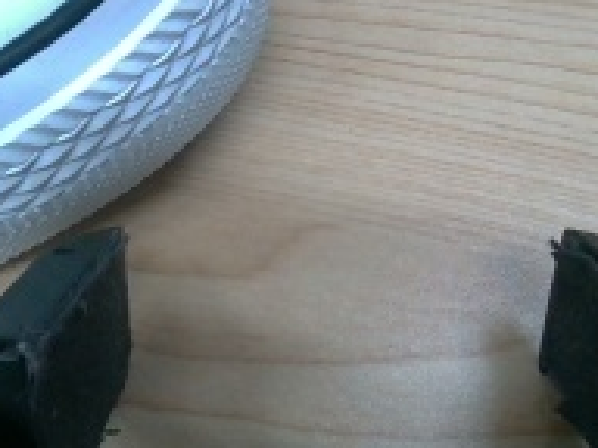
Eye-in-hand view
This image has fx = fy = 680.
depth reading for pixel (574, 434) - 10.1 cm
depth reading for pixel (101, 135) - 9.2 cm
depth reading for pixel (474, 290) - 11.3 cm
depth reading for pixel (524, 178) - 12.6 cm
